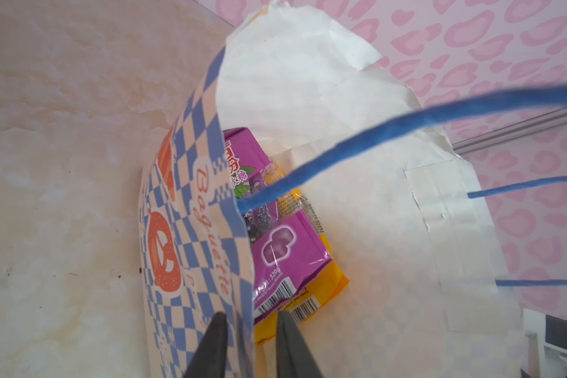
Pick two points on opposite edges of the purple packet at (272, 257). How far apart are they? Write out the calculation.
Actual size ≈ 5.7 cm
Opposite edges: (259, 239), (298, 291)
Apparent size = √((298 − 259)² + (291 − 239)²) = 65 px
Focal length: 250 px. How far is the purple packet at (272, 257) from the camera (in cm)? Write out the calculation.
Distance = focal length × actual size ÷ apparent size = 250 × 5.7 ÷ 65 = 21.9 cm
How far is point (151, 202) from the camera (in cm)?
18.0
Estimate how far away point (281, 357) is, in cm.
7.8
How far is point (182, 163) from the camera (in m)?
0.121
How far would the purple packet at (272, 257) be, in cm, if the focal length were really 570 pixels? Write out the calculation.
Distance = focal length × actual size ÷ apparent size = 570 × 5.7 ÷ 65 = 50.0 cm
